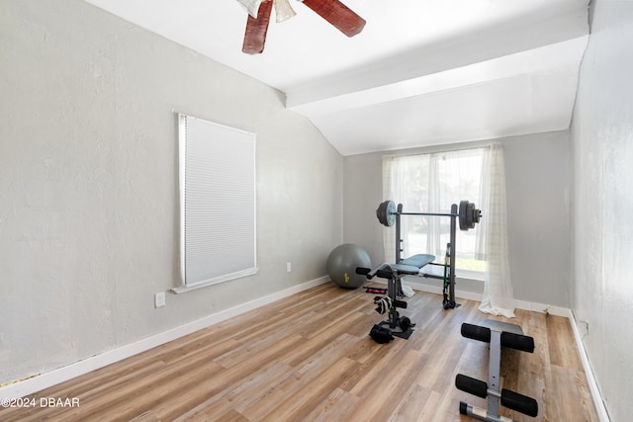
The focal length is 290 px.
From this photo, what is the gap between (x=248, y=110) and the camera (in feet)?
10.4

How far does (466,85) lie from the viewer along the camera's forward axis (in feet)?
9.32

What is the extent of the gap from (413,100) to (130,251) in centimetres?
322

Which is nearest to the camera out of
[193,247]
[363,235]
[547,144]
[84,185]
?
[84,185]

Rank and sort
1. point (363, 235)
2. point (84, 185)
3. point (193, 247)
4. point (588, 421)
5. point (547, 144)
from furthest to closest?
point (363, 235), point (547, 144), point (193, 247), point (84, 185), point (588, 421)

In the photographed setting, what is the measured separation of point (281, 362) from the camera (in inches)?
85.0

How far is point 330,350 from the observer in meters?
2.33

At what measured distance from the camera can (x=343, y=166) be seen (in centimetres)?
481

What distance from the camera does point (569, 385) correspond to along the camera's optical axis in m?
1.89

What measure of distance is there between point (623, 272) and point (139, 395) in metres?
2.62

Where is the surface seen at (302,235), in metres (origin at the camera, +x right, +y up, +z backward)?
(-0.20, -0.34, -3.96)

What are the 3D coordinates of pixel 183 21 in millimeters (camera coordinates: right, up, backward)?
(-1042, 1488, -2234)

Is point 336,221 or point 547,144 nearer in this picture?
point 547,144

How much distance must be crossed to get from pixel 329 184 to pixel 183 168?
2.40 metres

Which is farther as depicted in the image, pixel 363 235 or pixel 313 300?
pixel 363 235

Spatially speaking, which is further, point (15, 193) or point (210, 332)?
point (210, 332)

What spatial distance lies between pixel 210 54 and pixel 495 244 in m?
3.67

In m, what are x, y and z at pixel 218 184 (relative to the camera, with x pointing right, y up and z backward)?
(-0.98, 0.27, -2.84)

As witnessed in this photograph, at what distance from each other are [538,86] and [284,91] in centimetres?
268

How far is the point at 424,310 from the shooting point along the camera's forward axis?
324cm

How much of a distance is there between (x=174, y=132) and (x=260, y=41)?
4.19 feet

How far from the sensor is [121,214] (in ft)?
7.23

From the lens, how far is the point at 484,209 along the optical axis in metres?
3.43
